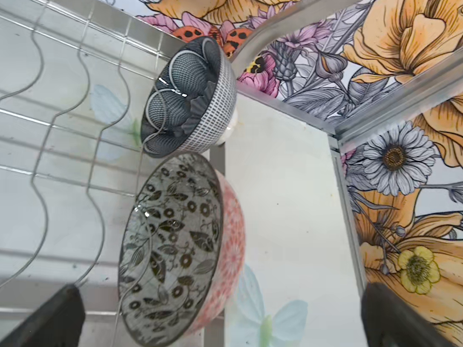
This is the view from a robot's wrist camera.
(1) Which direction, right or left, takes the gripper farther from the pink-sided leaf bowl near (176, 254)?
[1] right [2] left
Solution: 1
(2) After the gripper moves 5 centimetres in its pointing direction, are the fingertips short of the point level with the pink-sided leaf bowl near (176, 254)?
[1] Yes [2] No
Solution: 1
